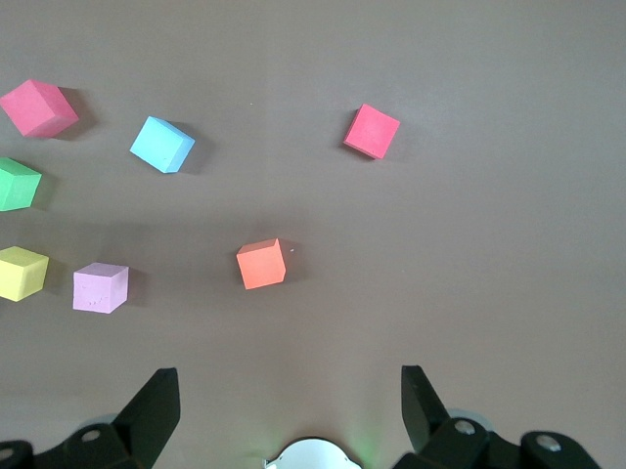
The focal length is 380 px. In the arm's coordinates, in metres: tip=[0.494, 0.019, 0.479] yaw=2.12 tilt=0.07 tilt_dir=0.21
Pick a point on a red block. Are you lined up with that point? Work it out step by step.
Red block: pixel (261, 263)
Going straight down, the gripper lands at: (313, 218)
Error right in the picture ~ -0.081 m
Error up in the picture ~ -0.061 m
Picture right, in the arm's axes = (cos(yaw), sin(yaw)) = (cos(2.12), sin(2.12)) = (-0.522, 0.853)
Picture up, in the arm's axes = (-sin(yaw), cos(yaw)) = (-0.853, -0.522)
Move = error right * picture right + error up * picture up = -0.081 * (-0.522, 0.853) + (-0.061) * (-0.853, -0.522) = (0.094, -0.037) m
New position = tip + move = (0.494, 0.019) + (0.094, -0.037) = (0.588, -0.018) m
Length of the move = sqrt(0.094**2 + (-0.037)**2) = 0.101 m
Lined up (within 0.02 m)? 0.101 >= 0.02, so no
